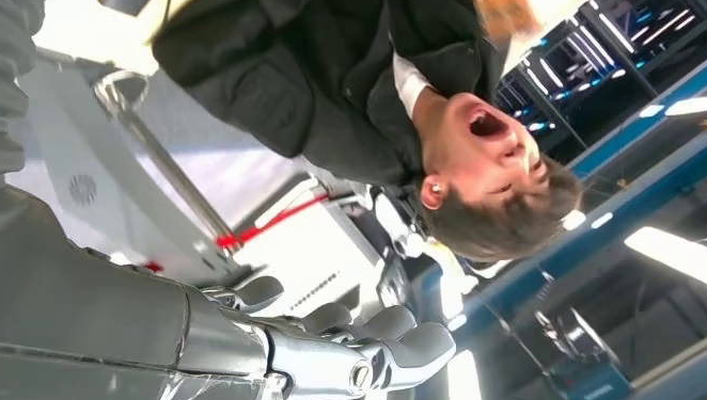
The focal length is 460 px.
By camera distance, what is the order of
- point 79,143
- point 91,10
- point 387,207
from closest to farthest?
point 91,10 < point 79,143 < point 387,207

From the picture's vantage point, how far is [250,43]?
0.549 meters

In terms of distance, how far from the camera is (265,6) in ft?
1.800

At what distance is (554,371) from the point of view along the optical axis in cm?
194.3

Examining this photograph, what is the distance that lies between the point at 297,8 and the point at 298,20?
19 millimetres

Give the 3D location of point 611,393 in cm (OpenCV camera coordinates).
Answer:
(103.5, 77.8, 188.0)

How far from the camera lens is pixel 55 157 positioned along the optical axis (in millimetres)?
1373

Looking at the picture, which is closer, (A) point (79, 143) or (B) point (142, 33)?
(B) point (142, 33)

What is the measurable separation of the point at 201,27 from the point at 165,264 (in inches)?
38.52

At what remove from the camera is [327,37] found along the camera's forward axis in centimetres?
59.3

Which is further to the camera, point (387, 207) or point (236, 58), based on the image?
point (387, 207)

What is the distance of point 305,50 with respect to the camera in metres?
0.586

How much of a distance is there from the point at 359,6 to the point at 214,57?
20.7cm

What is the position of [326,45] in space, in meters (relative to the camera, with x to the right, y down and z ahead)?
(-0.036, -0.200, 0.591)

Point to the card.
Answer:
(513, 0)

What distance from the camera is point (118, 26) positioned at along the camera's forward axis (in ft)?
1.521

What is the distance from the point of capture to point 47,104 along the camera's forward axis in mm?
1417

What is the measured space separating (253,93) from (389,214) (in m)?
1.368
